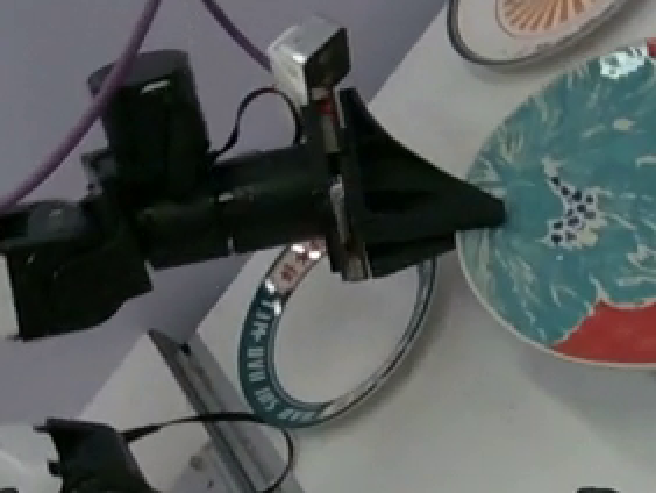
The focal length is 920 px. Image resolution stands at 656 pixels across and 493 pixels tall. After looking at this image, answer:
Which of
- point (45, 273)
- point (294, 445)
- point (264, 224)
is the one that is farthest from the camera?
point (294, 445)

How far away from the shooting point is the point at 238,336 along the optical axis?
2.618 feet

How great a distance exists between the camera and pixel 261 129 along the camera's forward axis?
2.771ft

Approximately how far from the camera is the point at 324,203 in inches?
19.74

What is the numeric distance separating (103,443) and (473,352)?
0.815ft

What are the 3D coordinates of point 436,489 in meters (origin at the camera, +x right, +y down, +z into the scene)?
(0.067, 0.151, 0.557)

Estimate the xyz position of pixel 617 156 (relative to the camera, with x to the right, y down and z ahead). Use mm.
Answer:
(159, -48, 518)

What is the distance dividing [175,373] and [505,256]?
0.405 metres

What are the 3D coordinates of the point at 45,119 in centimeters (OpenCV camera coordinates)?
(-23.5, -10.3, 77.1)

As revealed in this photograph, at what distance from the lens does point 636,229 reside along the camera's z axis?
49.3cm

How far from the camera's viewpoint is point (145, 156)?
47.5cm

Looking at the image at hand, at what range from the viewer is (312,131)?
0.517 m

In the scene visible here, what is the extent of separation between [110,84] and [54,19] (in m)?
0.323

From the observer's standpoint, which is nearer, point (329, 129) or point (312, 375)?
point (329, 129)

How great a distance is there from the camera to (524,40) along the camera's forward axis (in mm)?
716

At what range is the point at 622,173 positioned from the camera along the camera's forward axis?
0.513 meters

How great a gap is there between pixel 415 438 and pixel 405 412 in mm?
22

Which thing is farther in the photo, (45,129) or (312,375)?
(45,129)

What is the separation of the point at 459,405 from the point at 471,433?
2.3cm

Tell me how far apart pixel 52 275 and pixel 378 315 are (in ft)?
0.915

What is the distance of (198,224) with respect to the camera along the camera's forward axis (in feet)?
1.615

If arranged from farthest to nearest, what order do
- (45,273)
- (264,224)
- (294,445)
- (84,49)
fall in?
(84,49) > (294,445) > (264,224) > (45,273)

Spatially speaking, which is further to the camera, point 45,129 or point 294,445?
point 45,129
